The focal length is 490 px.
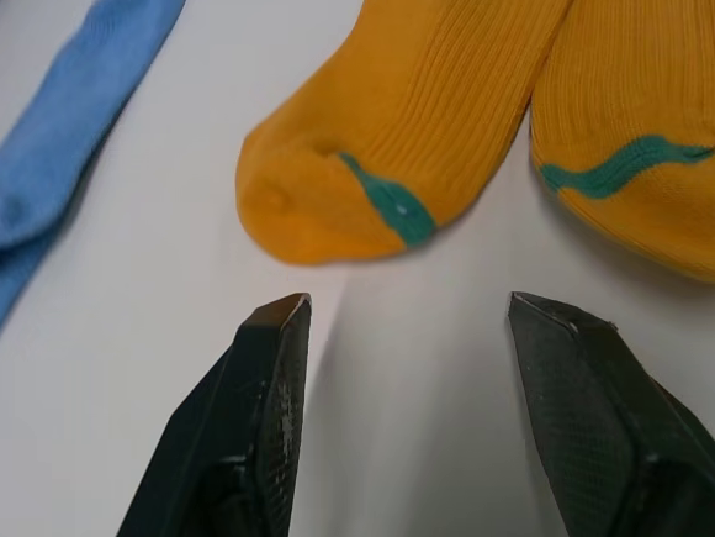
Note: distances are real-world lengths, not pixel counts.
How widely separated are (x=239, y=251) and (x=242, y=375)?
3.37 inches

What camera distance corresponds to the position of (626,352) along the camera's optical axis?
0.068 m

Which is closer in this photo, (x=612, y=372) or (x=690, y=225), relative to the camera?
(x=612, y=372)

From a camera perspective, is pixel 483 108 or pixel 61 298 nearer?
pixel 483 108

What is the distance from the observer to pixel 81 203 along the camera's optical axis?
20.2 centimetres

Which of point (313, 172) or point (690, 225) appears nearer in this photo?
point (690, 225)

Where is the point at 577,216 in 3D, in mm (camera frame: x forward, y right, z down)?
(108, 49, -12)

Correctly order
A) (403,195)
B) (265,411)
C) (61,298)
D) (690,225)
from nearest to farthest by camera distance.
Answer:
1. (265,411)
2. (690,225)
3. (403,195)
4. (61,298)

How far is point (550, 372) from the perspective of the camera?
78 millimetres

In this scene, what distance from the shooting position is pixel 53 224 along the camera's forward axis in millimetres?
196

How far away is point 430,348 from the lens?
4.33 inches

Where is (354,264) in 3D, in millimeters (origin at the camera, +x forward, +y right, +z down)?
(128, -1, -1)

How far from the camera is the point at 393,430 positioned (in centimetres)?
10.5

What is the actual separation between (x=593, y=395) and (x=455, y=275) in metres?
0.053

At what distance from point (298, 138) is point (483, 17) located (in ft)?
0.201

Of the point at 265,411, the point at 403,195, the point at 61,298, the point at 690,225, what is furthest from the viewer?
the point at 61,298

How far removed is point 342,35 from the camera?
176mm

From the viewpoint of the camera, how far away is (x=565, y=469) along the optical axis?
0.073m

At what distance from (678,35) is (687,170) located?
1.53 inches

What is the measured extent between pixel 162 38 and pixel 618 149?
0.226 metres

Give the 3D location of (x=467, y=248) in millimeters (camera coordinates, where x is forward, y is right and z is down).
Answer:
(116, 26, -5)

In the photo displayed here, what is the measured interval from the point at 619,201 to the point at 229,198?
4.54 inches

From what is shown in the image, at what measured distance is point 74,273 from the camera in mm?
182
